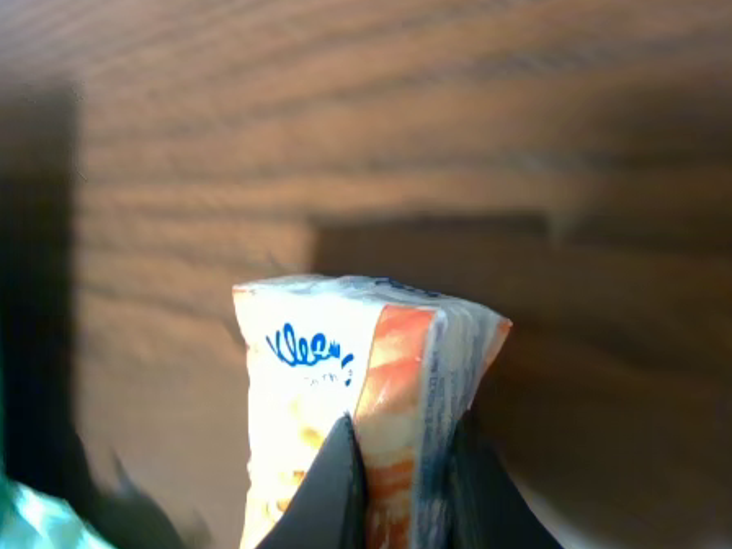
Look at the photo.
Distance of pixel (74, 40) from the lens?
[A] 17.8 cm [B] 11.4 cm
[A] 17.8 cm

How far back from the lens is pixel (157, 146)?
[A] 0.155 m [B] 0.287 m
[A] 0.155 m

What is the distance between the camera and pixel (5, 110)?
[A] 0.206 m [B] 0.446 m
[A] 0.206 m

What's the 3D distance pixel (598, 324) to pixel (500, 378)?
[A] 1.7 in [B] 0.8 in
[B] 0.8 in

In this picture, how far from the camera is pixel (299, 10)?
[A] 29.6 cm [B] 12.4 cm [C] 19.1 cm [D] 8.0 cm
[B] 12.4 cm

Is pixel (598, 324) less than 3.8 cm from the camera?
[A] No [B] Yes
[A] No

